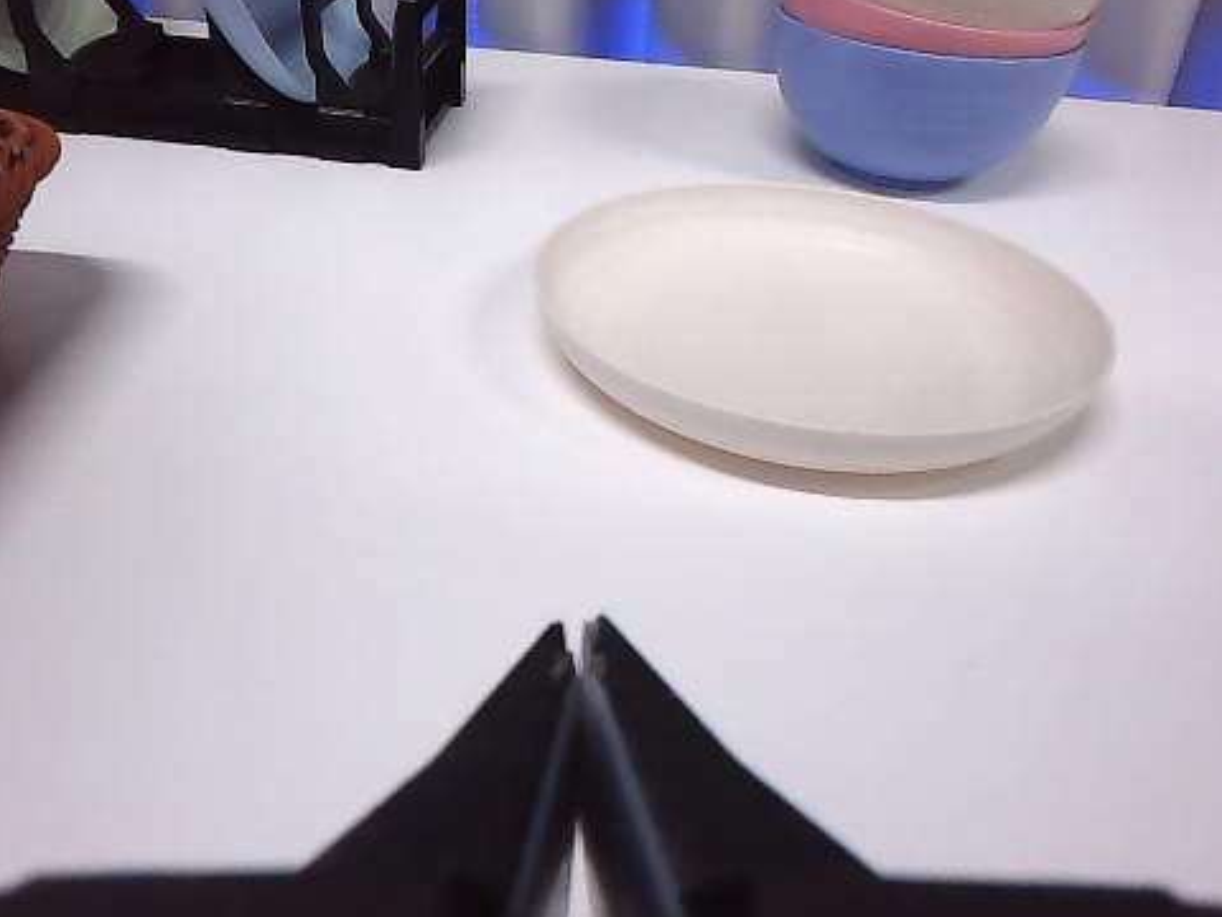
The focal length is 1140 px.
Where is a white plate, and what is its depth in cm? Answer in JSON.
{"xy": [795, 327], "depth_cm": 42.9}
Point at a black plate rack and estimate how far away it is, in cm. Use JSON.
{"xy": [143, 80], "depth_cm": 57.1}
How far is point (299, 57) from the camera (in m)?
0.557
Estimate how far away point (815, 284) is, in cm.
45.8
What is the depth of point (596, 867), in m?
0.113
